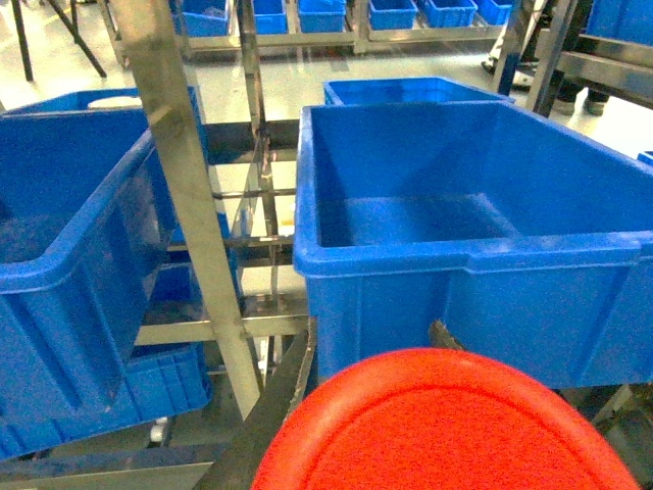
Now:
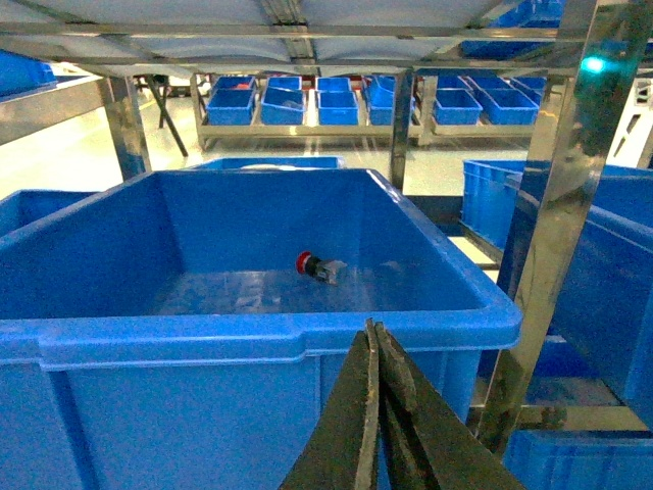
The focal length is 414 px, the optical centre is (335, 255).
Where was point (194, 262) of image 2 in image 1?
[17, 207]
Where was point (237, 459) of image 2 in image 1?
out of view
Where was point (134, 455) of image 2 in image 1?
out of view
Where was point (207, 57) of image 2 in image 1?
out of view
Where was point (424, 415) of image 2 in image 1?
on the gripper
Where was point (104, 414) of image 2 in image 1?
out of view
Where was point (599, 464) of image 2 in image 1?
hidden
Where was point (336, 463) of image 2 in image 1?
on the gripper
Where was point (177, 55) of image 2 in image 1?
out of view
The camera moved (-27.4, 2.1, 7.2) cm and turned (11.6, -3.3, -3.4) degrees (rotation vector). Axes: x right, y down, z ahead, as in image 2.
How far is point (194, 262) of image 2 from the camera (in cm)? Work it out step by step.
In image 1: (17, 207)
Lens distortion: small
With the camera's turn undone = (17, 207) rotated by (-11.6, 3.3, 3.4) degrees = (56, 274)
Disparity in x = 56 - 194 = -138 px
Pixels from centre = 56 - 335 = -279 px
Depth = (focal length * move right - pixels from centre * move ahead) / disparity = (414 * (-27.4) - (-279) * 7.2) / (-138) = (-11343.6 - (-2008.8)) / (-138) = -9334.8 / (-138) = 67.6 cm
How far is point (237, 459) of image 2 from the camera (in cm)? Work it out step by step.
In image 1: out of view, so can't triangulate
Depth by eye ~ 23.4 cm
